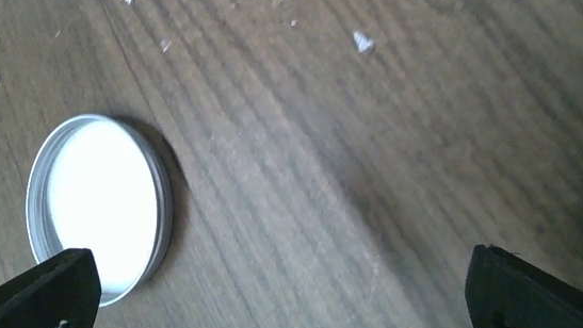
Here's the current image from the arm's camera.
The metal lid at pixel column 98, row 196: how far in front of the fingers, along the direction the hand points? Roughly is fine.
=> 0.09 m
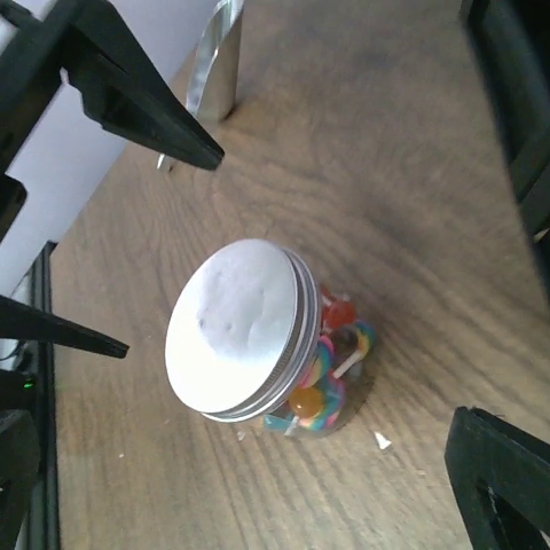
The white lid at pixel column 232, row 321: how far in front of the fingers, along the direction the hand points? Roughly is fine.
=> 0.10 m
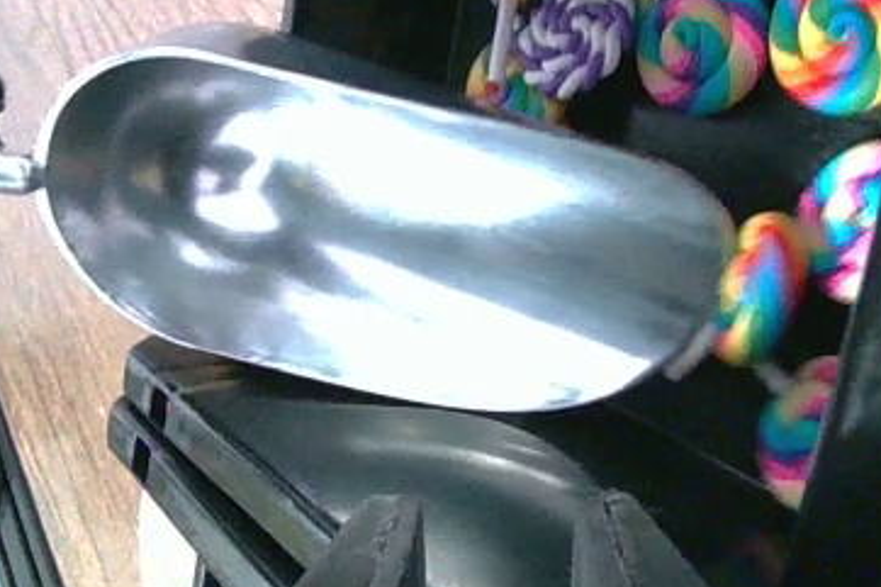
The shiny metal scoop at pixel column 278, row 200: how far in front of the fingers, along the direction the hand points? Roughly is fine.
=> 0.08 m
